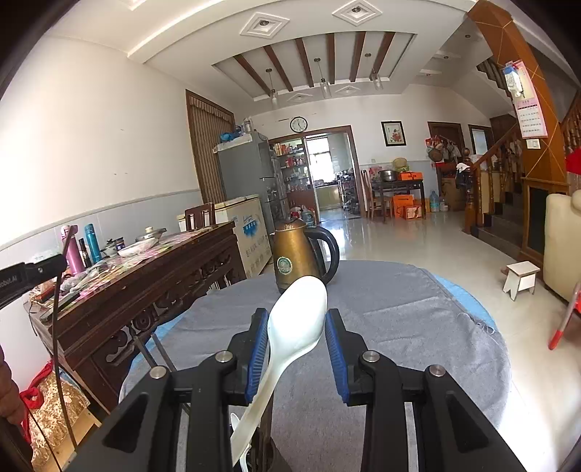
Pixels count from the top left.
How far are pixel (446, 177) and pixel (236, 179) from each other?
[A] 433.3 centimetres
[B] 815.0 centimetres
A
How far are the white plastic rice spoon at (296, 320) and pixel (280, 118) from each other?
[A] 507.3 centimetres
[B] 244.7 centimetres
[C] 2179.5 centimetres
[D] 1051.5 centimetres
A
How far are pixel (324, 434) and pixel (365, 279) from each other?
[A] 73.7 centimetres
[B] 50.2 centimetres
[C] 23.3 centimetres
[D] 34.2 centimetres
B
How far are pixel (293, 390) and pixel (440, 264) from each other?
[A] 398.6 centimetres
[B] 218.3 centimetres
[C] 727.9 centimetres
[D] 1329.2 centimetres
B
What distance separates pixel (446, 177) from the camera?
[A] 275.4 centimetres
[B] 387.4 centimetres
B
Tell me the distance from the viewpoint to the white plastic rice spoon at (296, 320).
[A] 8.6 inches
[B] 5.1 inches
B
